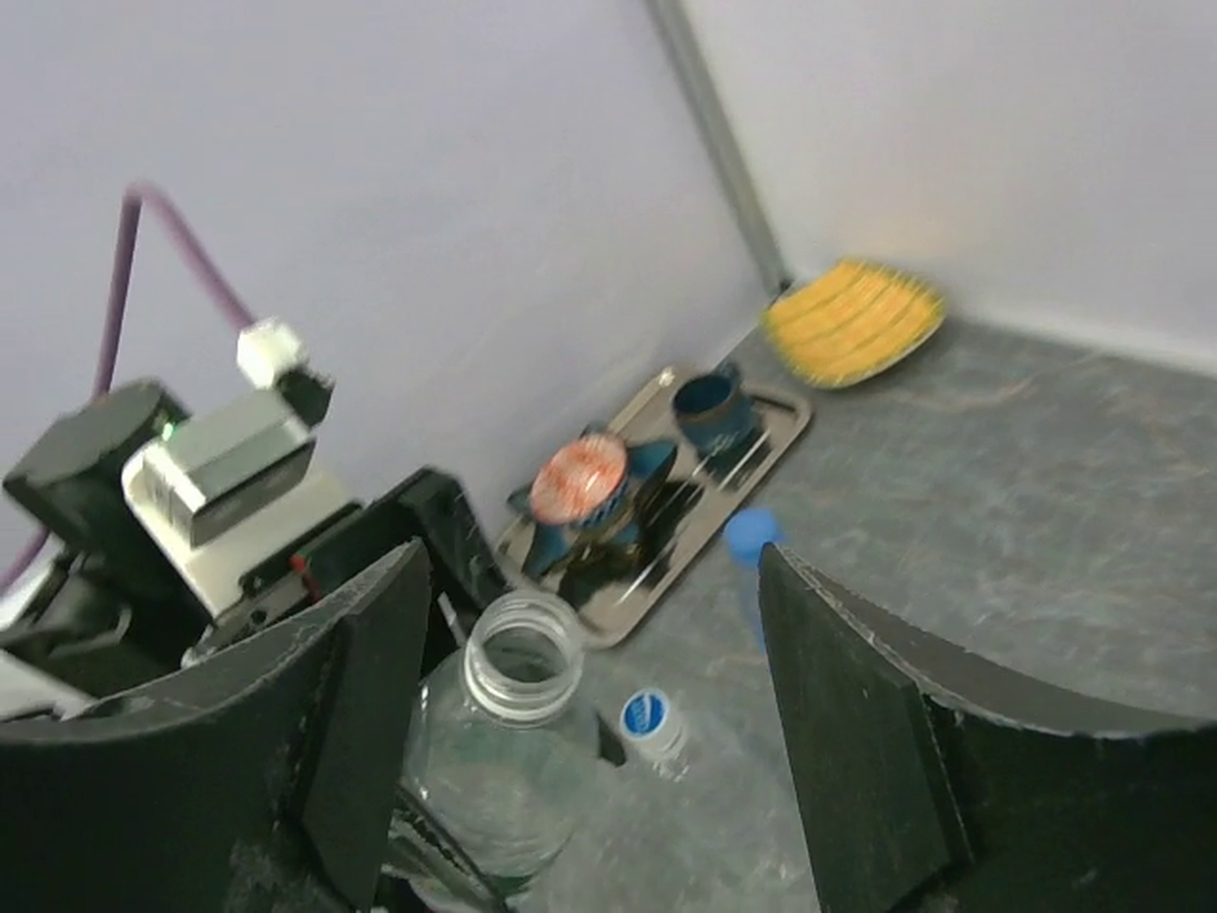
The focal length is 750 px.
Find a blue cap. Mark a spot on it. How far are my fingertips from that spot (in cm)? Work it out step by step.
Where the fingertips would meet: at (595, 561), depth ≈ 14.9 cm
Blue cap: at (750, 531), depth ≈ 43.8 cm
Ahead = object depth - fingertip depth = 43.8 - 14.9 = 28.9 cm
Right of the fingertips ≈ 8.7 cm
Down from the fingertips ≈ 2.3 cm
Distance = sqrt(ahead^2 + right^2 + down^2) = sqrt(28.9^2 + 8.7^2 + 2.3^2) = 30.3 cm
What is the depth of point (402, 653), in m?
0.126
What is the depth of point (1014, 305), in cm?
74.8
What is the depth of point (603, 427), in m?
0.897
